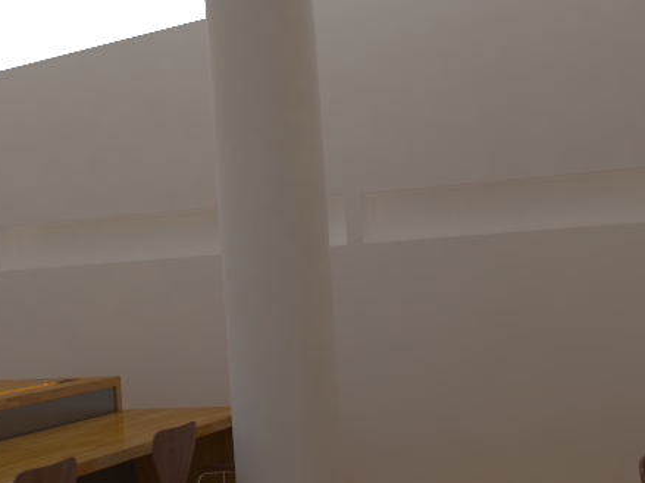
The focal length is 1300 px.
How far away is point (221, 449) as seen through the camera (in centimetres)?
647

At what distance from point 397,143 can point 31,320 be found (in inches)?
93.1

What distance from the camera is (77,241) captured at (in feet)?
24.8

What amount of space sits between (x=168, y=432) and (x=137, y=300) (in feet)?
8.11

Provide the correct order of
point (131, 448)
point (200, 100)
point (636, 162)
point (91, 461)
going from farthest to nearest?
point (200, 100) → point (636, 162) → point (131, 448) → point (91, 461)

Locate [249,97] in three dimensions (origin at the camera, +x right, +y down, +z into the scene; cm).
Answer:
(-28, -54, 497)

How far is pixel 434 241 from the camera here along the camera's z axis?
6.69m

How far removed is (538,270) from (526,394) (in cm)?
61

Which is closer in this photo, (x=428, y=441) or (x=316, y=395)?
(x=316, y=395)

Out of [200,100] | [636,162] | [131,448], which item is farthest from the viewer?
[200,100]

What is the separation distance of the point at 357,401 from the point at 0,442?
207 centimetres

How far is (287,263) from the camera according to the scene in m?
4.95

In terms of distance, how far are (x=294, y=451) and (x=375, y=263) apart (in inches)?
79.5

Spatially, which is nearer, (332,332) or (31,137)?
(332,332)

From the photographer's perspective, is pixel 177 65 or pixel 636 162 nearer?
pixel 636 162

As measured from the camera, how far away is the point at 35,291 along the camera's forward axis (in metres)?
7.41

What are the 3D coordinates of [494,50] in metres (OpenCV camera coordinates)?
(0.84, -0.94, 6.60)

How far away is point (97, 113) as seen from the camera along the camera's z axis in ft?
23.9

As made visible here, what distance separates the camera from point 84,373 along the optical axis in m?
7.30

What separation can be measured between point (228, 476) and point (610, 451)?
6.11 feet

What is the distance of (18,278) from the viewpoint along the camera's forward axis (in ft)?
24.4

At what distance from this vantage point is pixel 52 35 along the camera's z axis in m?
7.52

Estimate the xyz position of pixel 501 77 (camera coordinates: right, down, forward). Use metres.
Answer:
(0.88, -0.81, 6.59)
